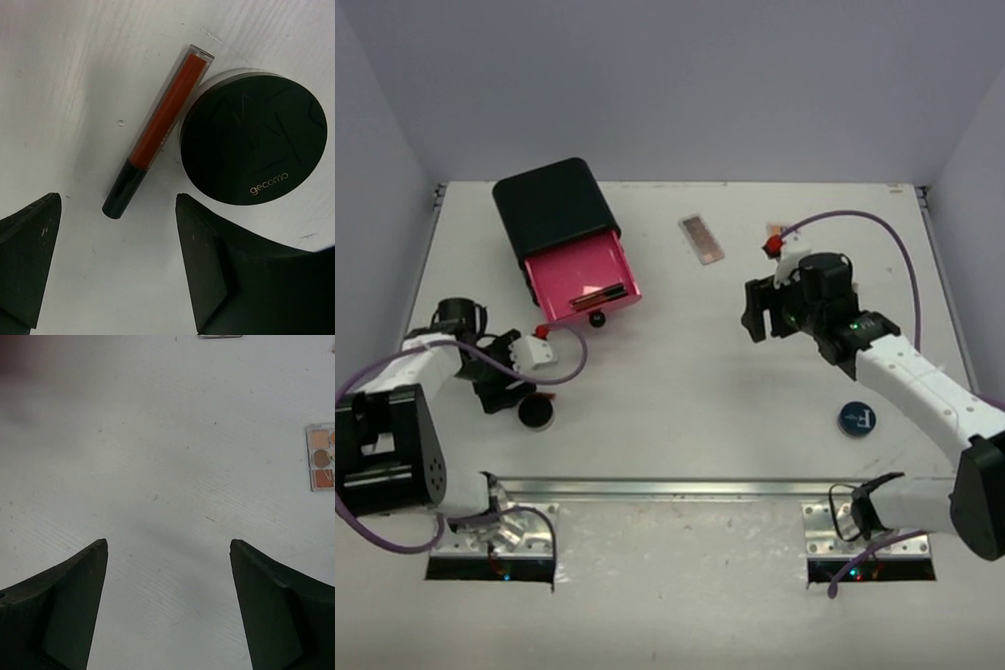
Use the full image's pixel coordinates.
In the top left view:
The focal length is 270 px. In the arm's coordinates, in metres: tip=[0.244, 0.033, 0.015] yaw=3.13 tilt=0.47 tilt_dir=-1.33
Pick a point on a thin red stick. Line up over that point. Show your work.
Thin red stick: pixel (157, 129)
Where the gripper would land: (120, 191)
Error right in the image: about 0.021 m
Error up in the image: about 0.038 m
Image right, in the arm's axes = (cos(yaw), sin(yaw)) = (cos(3.13), sin(3.13)) = (-1.000, 0.012)
Image up, in the arm's axes = (-sin(yaw), cos(yaw)) = (-0.012, -1.000)
Move = error right * image right + error up * image up = 0.021 * (-1.000, 0.012) + 0.038 * (-0.012, -1.000) = (-0.021, -0.038) m
Target = tip + move = (0.244, 0.033) + (-0.021, -0.038) = (0.223, -0.005) m
Length of the move = sqrt((-0.021)^2 + (-0.038)^2) = 0.043 m
Lined up before moving (within 0.02 m)? 0.043 >= 0.02, so no
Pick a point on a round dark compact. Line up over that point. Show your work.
Round dark compact: pixel (254, 138)
Where the gripper would land: (120, 191)
Error right in the image: about 0.063 m
Error up in the image: about 0.040 m
Image right, in the arm's axes = (cos(yaw), sin(yaw)) = (cos(3.13), sin(3.13)) = (-1.000, 0.012)
Image up, in the arm's axes = (-sin(yaw), cos(yaw)) = (-0.012, -1.000)
Move = error right * image right + error up * image up = 0.063 * (-1.000, 0.012) + 0.040 * (-0.012, -1.000) = (-0.063, -0.039) m
Target = tip + move = (0.244, 0.033) + (-0.063, -0.039) = (0.181, -0.006) m
Length of the move = sqrt((-0.063)^2 + (-0.039)^2) = 0.074 m
Lined up before moving (within 0.02 m)? 0.074 >= 0.02, so no
